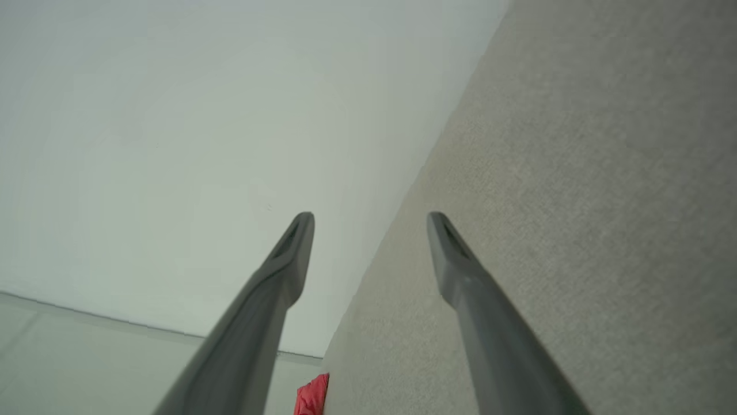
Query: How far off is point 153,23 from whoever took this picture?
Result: approx. 49.6 cm
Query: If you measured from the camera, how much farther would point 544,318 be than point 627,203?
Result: approx. 2.5 cm
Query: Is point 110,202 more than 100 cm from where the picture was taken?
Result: no
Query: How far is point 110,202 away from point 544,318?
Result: approx. 93.9 cm
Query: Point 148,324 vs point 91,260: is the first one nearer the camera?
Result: no
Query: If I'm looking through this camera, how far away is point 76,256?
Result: approx. 80.3 cm
